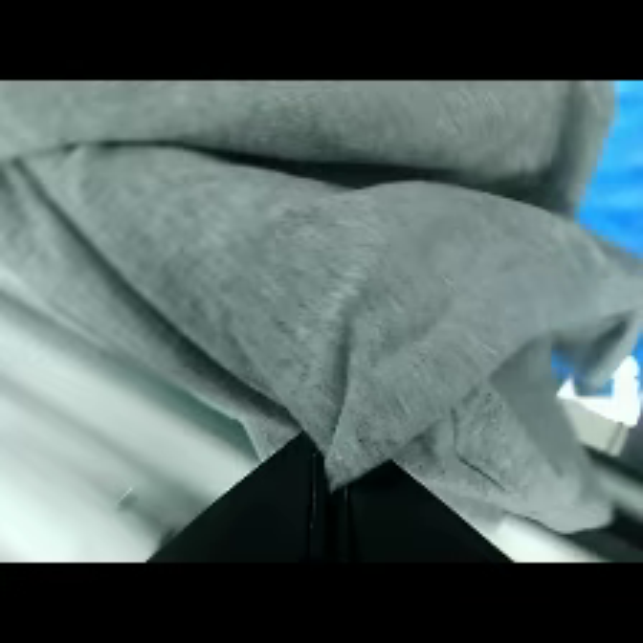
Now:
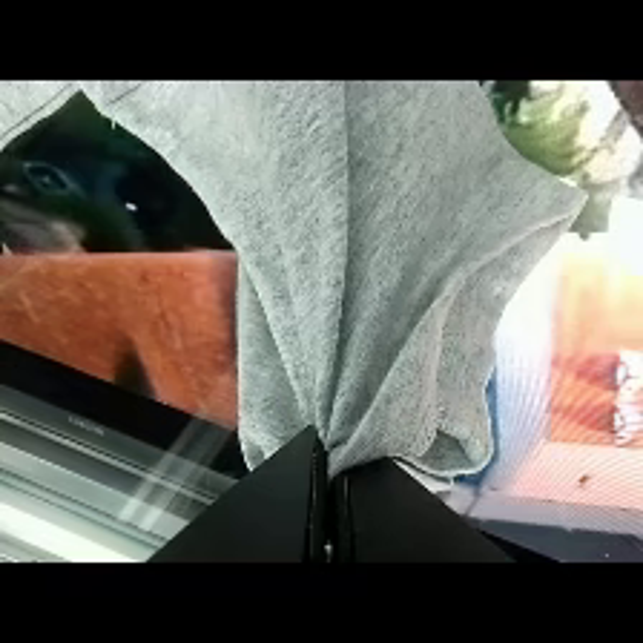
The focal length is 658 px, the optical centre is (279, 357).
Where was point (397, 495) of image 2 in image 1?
on the gripper
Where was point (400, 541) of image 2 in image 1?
on the gripper
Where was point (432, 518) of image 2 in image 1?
on the gripper
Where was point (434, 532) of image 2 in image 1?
on the gripper
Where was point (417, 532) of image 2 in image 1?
on the gripper
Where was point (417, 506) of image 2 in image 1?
on the gripper
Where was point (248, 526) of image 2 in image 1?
on the gripper
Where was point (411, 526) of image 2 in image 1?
on the gripper
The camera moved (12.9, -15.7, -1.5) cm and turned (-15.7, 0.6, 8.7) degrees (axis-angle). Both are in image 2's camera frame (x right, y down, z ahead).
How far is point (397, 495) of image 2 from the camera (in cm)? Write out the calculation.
Same point in image 1: it moves with the camera, so can't triangulate
Depth by eye: about 12.6 cm
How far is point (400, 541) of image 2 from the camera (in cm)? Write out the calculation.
Same point in image 1: it moves with the camera, so can't triangulate
Depth by eye: about 10.9 cm
